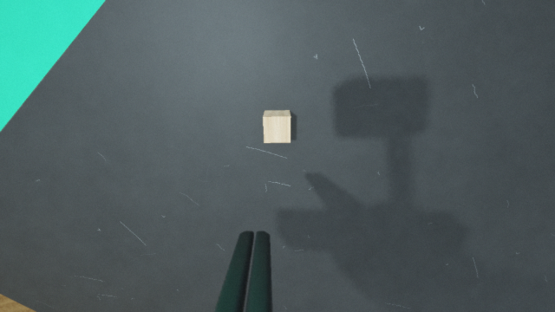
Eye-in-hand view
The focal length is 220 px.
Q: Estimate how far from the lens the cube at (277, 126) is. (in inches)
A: 7.8 inches.
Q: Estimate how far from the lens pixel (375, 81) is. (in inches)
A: 8.0 inches.
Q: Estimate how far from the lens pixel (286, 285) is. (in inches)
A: 12.9 inches.
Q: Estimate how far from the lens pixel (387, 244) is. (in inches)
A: 11.5 inches.
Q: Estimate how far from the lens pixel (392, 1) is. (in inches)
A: 7.0 inches.
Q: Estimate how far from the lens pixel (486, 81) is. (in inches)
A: 8.0 inches.
